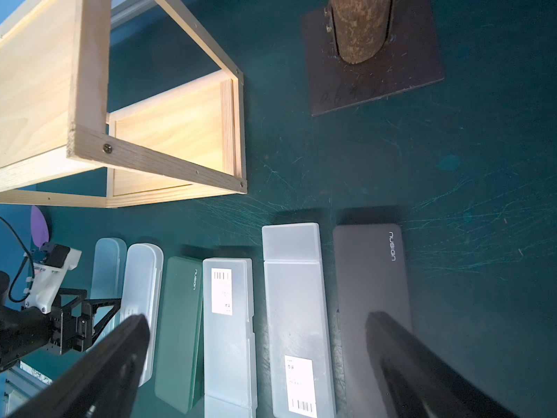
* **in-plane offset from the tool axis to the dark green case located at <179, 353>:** 11.1 centimetres to the left and 26.2 centimetres down.
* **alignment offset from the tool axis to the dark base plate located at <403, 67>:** 17.5 centimetres to the right and 9.6 centimetres up.
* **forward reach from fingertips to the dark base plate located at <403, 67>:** 24.6 centimetres.
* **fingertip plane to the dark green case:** 15.7 centimetres.
